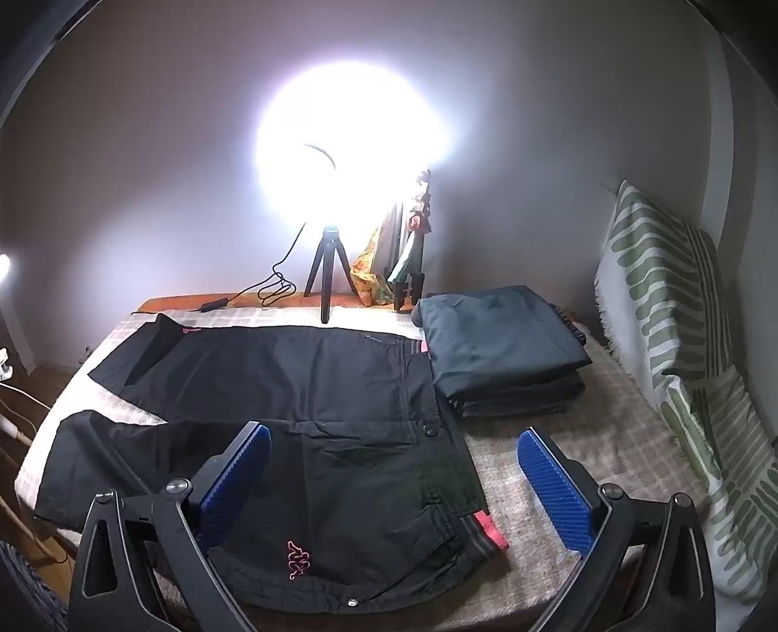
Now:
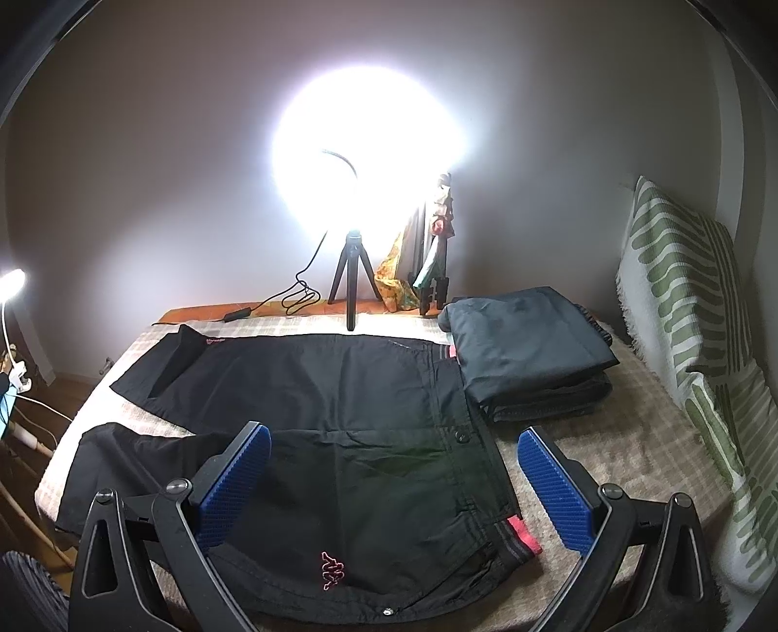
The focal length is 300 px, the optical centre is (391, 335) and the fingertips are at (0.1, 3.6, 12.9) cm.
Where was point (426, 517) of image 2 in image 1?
[392, 509]
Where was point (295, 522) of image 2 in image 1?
[263, 510]
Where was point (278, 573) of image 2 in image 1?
[246, 561]
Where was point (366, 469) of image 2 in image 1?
[334, 459]
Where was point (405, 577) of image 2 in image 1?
[371, 568]
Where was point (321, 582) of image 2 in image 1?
[287, 571]
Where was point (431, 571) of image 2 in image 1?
[397, 563]
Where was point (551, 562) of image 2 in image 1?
[519, 559]
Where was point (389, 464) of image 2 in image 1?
[356, 455]
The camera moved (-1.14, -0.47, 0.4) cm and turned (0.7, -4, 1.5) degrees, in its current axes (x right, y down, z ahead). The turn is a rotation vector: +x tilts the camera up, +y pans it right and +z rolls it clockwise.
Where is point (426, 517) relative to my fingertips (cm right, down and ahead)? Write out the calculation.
Match in image 1: (392, 509)
Lens distortion: too large to triangulate
Depth ≈ 26.3 cm
Right of the camera ≈ 3.5 cm
Down from the camera ≈ 18.6 cm
From the fingertips = (right, down, depth) - fingertips = (3.5, 18.6, 26.3) - (0.1, 3.6, 12.9) = (3.4, 15.0, 13.4) cm
Between the fingers? no
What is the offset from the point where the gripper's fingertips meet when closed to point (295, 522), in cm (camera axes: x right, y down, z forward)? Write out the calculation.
Match in image 1: (263, 510)
Lens distortion: too large to triangulate
Depth ≈ 24.8 cm
Right of the camera ≈ -9.7 cm
Down from the camera ≈ 19.0 cm
From the fingertips = (right, down, depth) - fingertips = (-9.7, 19.0, 24.8) - (0.1, 3.6, 12.9) = (-9.8, 15.4, 11.9) cm
Between the fingers? no
